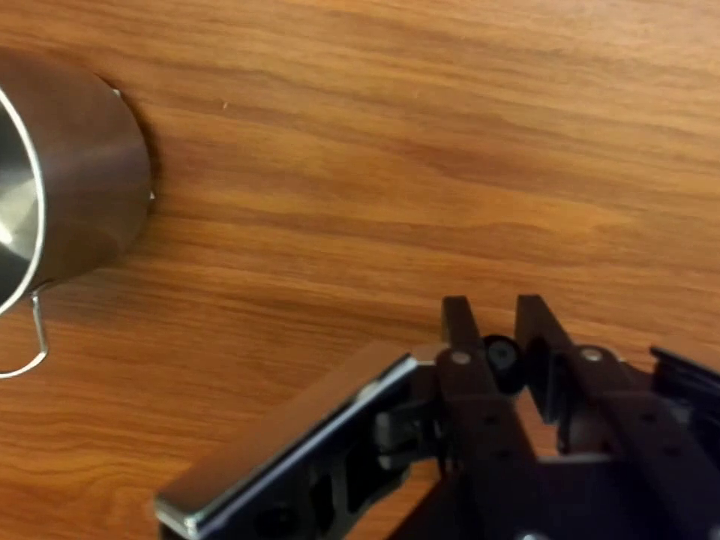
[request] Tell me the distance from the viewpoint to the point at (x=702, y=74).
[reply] 21 cm
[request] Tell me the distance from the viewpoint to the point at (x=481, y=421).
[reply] 10 cm
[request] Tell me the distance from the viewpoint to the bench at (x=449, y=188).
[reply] 23 cm
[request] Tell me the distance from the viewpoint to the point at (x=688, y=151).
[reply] 21 cm
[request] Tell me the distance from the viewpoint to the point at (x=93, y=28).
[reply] 24 cm
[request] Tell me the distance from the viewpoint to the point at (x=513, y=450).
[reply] 9 cm
